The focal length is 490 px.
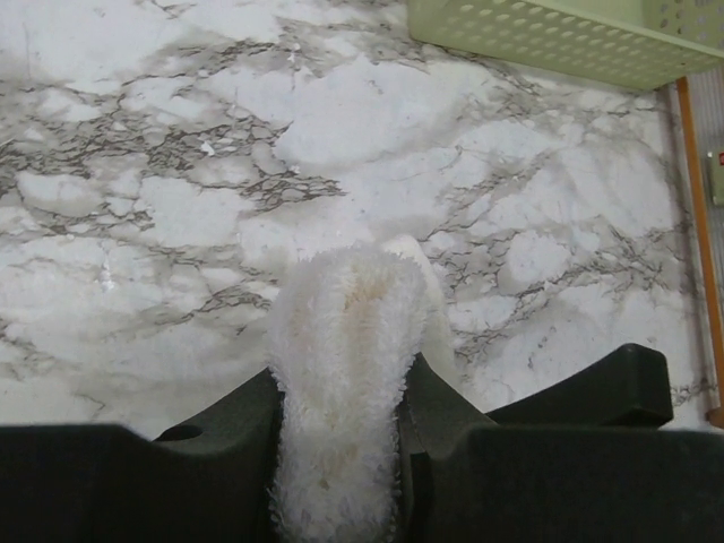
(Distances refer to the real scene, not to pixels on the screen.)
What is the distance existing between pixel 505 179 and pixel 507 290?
0.089m

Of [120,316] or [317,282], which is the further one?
[120,316]

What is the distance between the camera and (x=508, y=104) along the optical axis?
1.310 feet

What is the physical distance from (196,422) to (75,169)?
9.77 inches

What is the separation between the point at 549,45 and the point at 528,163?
0.089 meters

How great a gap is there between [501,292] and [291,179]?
0.184 meters

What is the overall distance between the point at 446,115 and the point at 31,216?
0.916 ft

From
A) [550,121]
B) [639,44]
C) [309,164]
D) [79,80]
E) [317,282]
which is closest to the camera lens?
[317,282]

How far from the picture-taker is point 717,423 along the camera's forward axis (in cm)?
45.4

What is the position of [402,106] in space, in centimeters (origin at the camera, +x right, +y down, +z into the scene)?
(3.0, -12.0, 35.9)

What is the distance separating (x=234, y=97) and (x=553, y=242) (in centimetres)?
27.4

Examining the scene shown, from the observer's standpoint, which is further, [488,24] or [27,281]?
[488,24]

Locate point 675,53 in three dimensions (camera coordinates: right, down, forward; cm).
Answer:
(25.2, -17.4, 38.4)

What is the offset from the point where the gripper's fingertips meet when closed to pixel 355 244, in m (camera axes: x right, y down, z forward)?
(-0.001, -0.038, 0.186)

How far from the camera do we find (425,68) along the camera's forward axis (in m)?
0.370

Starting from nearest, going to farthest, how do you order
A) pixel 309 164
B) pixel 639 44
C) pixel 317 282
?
1. pixel 317 282
2. pixel 309 164
3. pixel 639 44

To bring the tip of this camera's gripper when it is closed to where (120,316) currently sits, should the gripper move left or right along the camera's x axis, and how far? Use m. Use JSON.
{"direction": "left", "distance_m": 0.132}

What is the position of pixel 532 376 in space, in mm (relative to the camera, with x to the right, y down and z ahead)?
(137, 84, 388)

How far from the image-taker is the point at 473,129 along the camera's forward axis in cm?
38.4

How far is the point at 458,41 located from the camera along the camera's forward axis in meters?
0.363

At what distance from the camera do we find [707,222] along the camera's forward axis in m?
0.478

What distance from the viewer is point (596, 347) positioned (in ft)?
1.373

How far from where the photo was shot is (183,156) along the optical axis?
0.296m

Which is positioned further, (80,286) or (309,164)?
(309,164)

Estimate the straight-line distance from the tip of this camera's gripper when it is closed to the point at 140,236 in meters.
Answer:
0.187

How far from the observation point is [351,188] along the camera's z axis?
1.110ft

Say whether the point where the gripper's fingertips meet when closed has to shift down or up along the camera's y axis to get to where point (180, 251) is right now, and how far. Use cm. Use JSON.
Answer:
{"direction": "up", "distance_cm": 3.2}
